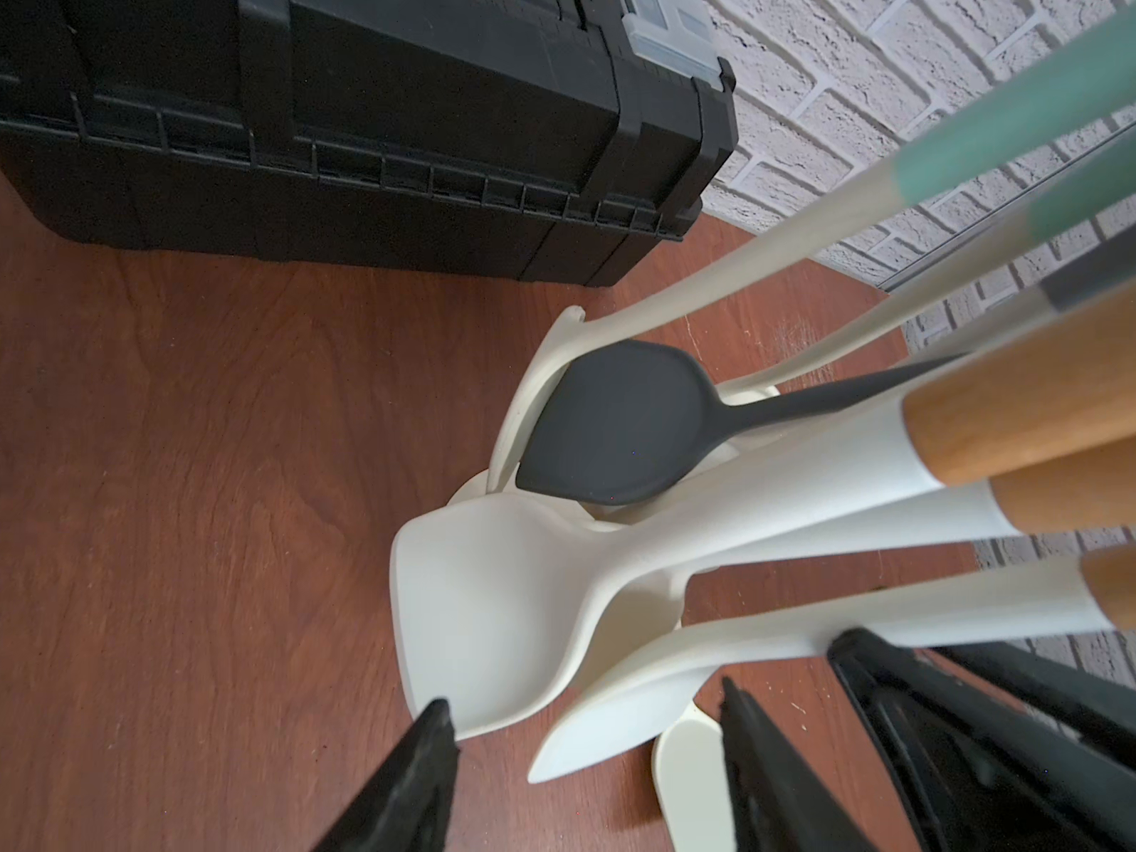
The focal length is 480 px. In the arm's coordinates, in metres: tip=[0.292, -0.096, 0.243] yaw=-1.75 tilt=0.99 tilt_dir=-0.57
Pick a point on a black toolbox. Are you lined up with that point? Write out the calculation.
Black toolbox: pixel (460, 135)
Where the gripper would land if lowered vertically: (394, 683)
Gap right in the image ≈ -0.029 m, ignoring height (the point only appears right of the landing spot because of the viewpoint)
Gap up in the image ≈ 0.255 m
Image right, in the arm's axes = (cos(yaw), sin(yaw)) = (cos(-1.75), sin(-1.75)) = (-0.178, -0.984)
Image up, in the arm's axes = (-sin(yaw), cos(yaw)) = (0.984, -0.178)
Move = gap right * image right + gap up * image up = -0.029 * (-0.178, -0.984) + 0.255 * (0.984, -0.178) = (0.256, -0.017) m
New position = tip + move = (0.292, -0.096) + (0.256, -0.017) = (0.548, -0.113) m
Distance to move = sqrt(0.256^2 + (-0.017)^2) = 0.257 m
Lined up (within 0.02 m)? 0.257 >= 0.02, so no
